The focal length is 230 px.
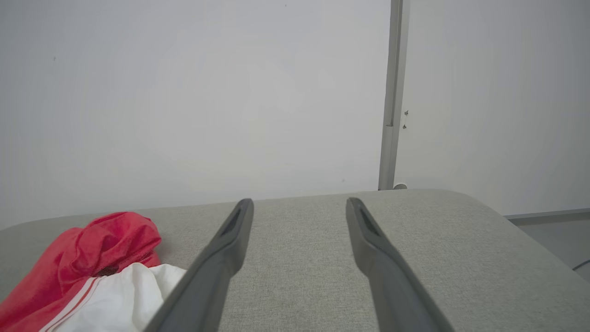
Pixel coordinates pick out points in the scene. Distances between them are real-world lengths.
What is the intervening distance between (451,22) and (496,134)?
1.133 ft

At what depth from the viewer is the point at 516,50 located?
559 mm

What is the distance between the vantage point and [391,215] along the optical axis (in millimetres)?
381

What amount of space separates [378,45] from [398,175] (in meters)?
0.381

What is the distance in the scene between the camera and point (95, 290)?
0.689 feet

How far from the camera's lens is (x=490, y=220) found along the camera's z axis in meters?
0.359

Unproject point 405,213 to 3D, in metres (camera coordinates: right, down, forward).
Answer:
(0.188, 0.080, 0.382)

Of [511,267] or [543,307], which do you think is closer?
[543,307]

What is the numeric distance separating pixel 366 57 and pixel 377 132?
0.179 m

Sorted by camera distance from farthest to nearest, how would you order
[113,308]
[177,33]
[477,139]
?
[477,139]
[177,33]
[113,308]

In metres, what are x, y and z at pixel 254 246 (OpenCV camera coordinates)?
(-0.058, 0.116, 0.328)

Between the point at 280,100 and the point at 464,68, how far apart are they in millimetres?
487

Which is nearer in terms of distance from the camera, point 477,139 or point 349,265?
point 349,265

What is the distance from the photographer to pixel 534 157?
2.174 ft

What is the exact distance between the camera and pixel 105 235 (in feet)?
0.810

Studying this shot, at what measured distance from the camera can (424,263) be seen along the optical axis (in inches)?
11.06

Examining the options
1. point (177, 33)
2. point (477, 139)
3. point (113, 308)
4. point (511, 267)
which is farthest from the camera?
point (477, 139)

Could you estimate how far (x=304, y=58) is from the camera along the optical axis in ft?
1.677

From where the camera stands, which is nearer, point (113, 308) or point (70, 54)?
point (113, 308)

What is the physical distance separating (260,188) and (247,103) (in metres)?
0.229

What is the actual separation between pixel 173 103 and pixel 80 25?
250mm

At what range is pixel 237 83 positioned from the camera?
1.726ft

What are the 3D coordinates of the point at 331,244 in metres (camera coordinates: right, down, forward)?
(0.052, 0.110, 0.319)
